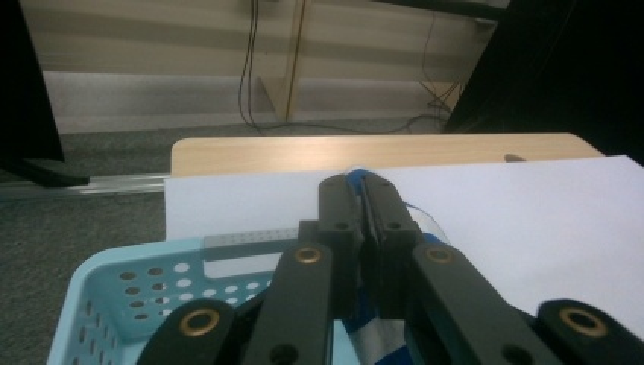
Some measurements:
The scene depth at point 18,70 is eighty-two centimetres.
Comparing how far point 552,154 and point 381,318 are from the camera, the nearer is point 381,318.
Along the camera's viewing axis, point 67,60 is one hundred ten centimetres out.
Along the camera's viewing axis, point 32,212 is one hundred one centimetres out.
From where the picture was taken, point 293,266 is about seven centimetres away.
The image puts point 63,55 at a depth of one hundred nine centimetres.
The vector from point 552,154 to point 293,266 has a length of seventy centimetres.
